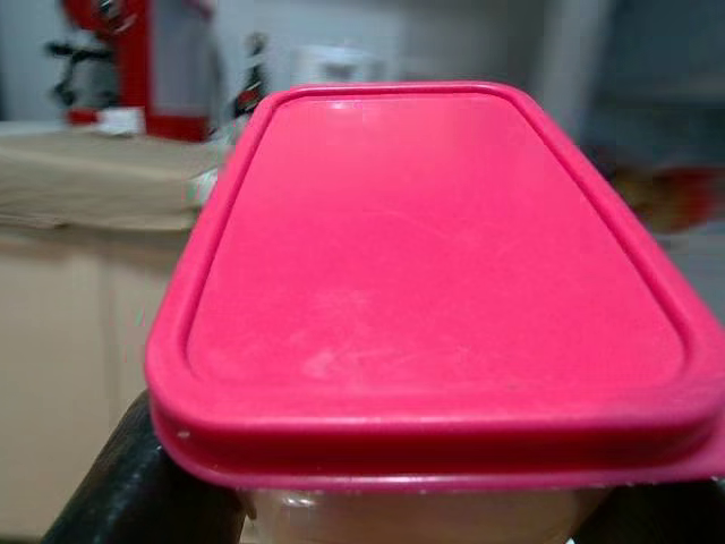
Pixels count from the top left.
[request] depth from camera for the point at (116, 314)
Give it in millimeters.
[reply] Looks like 699 mm.
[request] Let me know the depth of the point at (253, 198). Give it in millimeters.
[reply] It's about 68 mm away.
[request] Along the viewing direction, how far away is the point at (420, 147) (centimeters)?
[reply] Looks like 7.9 cm.
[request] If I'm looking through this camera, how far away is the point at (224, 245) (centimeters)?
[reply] The depth is 6.2 cm.
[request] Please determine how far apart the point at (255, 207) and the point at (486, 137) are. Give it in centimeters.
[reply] Close to 4.2 cm.
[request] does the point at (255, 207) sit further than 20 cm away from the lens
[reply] Nope.
